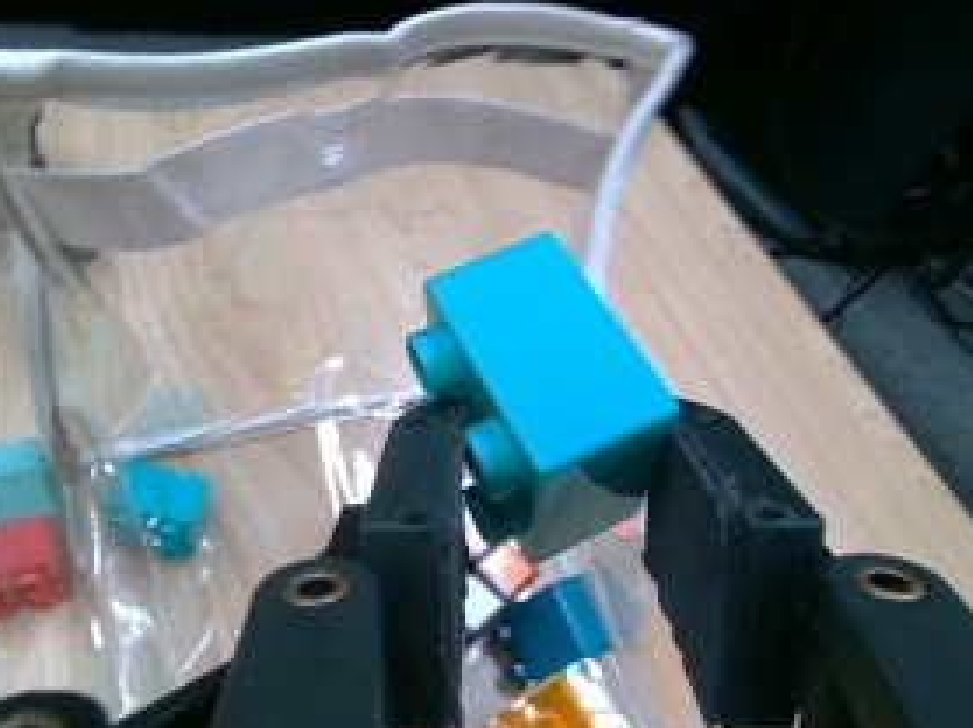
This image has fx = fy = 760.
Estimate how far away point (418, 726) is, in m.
0.076
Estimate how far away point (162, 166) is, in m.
0.178
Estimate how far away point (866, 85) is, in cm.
144.6
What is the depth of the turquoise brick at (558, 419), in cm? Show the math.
Actual size ≈ 3.9 cm
Opposite edges: (492, 256), (603, 528)
Size in pixels = sqrt((603 - 492)^2 + (528 - 256)^2) = 294 px
Depth = focal length * actual size / size in pixels = 760 * 3.9 / 294 = 10.1 cm
